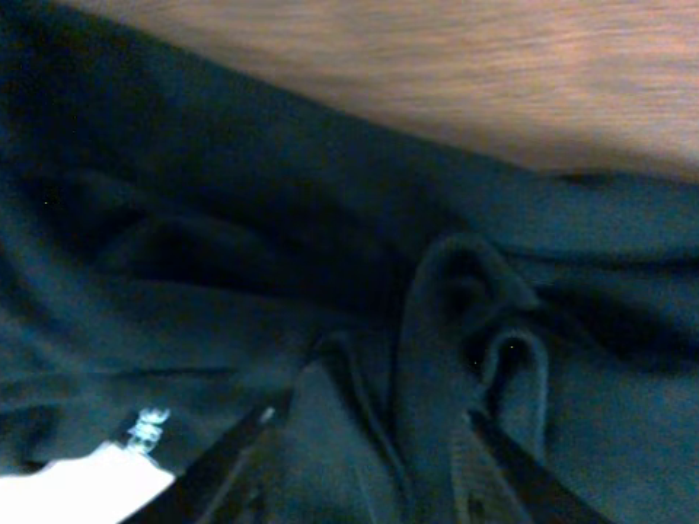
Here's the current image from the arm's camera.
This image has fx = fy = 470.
distance from camera to pixel 239,255 (m)? Format: JSON
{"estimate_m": 0.18}
How far is pixel 370,140 from pixel 511,99 (m)? Format: JSON
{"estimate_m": 0.05}
is pixel 123,109 behind pixel 526,93 depth-wise
Format: JSON
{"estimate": true}
What's the camera depth reading for pixel 568,252 (m)? Format: JSON
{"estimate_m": 0.15}
From the camera, how far is pixel 511,99 (m)? Format: JSON
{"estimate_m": 0.16}
